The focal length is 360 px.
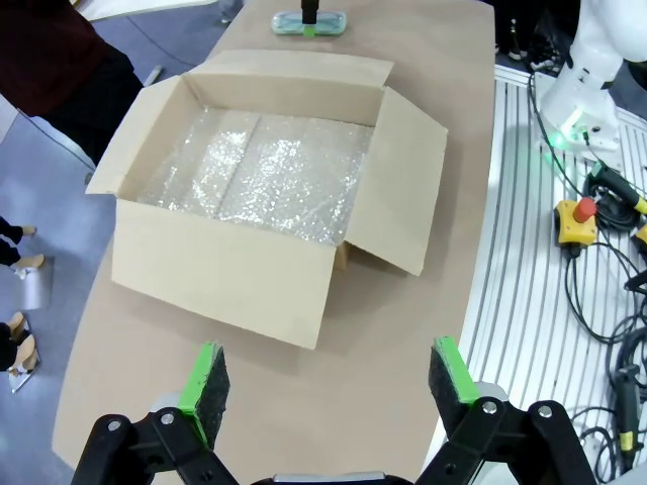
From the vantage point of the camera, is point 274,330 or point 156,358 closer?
point 274,330

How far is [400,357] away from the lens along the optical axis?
473 millimetres

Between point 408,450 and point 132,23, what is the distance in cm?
319.8

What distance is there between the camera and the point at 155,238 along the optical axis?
47.6cm

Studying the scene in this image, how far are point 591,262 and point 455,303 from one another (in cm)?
38.8

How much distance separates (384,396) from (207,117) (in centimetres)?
56.9

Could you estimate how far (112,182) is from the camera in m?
0.507

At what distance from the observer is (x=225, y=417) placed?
47.0 cm

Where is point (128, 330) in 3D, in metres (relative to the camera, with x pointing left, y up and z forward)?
(0.329, -0.115, 0.527)

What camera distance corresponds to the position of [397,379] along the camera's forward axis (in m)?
0.464

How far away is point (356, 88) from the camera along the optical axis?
1.653 ft

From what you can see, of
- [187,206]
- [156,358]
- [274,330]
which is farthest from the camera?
[187,206]

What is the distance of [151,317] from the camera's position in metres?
0.530

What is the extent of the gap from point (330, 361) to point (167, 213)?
0.989 ft

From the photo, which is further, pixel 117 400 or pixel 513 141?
pixel 513 141

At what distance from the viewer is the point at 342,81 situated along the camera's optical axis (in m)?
0.501

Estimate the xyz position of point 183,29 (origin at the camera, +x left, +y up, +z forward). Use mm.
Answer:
(1002, 1573, 2001)

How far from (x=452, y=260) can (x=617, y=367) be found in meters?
0.447

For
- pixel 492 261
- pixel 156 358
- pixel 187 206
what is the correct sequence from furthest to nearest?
pixel 492 261, pixel 187 206, pixel 156 358

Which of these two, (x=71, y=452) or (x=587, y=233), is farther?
(x=587, y=233)

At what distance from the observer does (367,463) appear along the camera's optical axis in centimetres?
43.3

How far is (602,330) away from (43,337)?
88.45 inches

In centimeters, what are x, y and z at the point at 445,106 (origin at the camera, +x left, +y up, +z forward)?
(-20.4, 27.4, 58.8)
